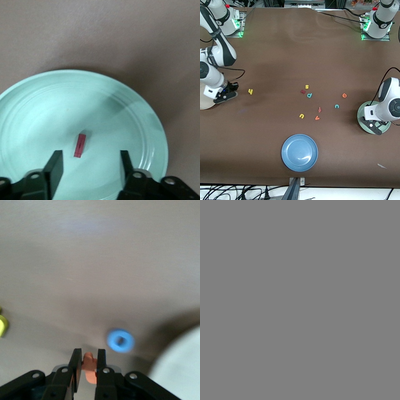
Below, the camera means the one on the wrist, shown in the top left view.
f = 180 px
Which way is the green plate at (13, 117), left or right of the gripper jaws? Answer: Left.
Is the green plate at (13, 117) still farther away than 1 centimeter along the line the tool tip is pointing? (yes/no) Answer: Yes.
